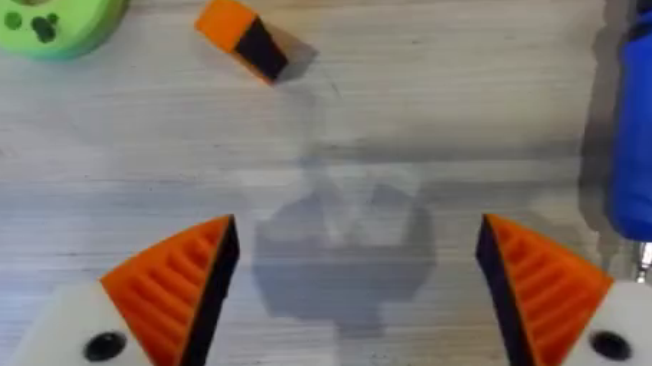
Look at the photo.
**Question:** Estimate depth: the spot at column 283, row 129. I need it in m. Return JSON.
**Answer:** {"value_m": 0.304}

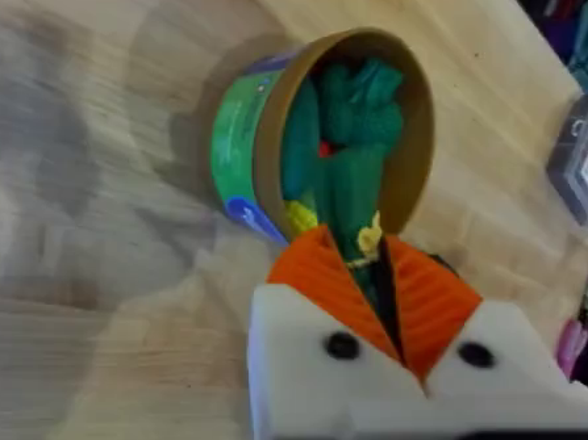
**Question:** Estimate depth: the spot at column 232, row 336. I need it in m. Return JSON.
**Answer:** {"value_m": 0.374}

